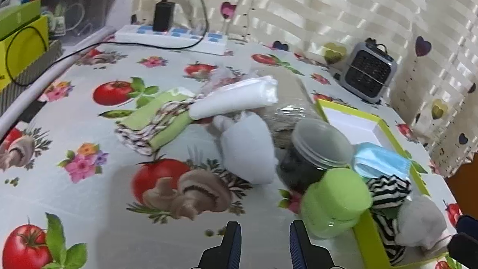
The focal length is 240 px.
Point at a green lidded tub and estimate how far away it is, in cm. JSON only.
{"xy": [334, 204], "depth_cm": 19.2}
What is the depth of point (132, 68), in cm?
33.9
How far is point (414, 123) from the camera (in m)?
0.632
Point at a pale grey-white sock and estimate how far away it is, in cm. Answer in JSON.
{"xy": [249, 148], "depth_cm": 23.2}
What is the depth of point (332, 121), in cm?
39.4
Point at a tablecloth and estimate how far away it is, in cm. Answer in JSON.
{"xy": [72, 220], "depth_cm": 15.7}
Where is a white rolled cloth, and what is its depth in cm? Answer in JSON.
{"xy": [237, 99], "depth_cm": 23.4}
